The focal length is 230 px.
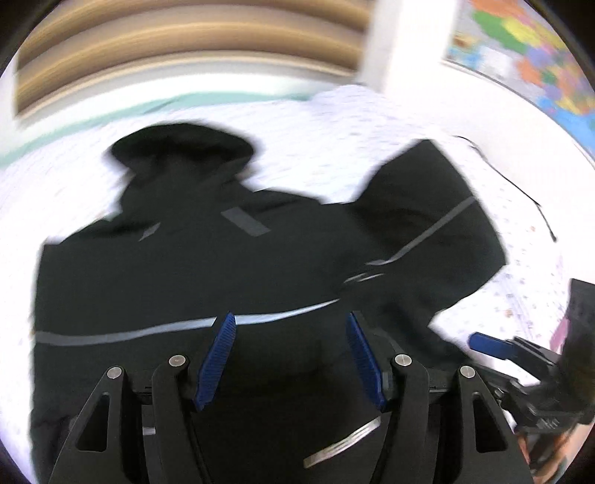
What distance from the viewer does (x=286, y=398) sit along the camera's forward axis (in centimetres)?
18.2

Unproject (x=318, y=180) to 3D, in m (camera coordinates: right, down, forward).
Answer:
(0.052, -0.155, 0.463)

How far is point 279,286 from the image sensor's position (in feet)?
0.887

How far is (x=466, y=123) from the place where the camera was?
56.6 cm

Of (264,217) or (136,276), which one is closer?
(136,276)

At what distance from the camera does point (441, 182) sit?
271mm

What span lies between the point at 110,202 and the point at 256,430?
41.9cm

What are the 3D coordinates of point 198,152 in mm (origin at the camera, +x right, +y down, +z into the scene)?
(-185, -198, 391)

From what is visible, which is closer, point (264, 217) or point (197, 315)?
point (197, 315)

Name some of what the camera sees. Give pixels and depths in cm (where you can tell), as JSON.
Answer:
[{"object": "thin dark cable", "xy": [553, 237]}, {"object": "wooden headboard", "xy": [186, 45]}, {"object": "black hooded jacket", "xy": [186, 279], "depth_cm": 25.1}, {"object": "white sheet", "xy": [316, 149], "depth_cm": 55.4}, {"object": "coloured map", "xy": [539, 56]}]

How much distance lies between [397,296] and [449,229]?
0.389 ft

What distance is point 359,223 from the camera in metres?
0.359

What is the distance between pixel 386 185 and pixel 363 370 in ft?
1.011

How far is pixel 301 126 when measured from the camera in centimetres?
62.1

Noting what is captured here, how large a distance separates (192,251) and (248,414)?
204 millimetres

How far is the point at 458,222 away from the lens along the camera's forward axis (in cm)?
25.3

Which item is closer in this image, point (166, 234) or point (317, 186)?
point (166, 234)

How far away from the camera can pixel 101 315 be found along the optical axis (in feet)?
0.621
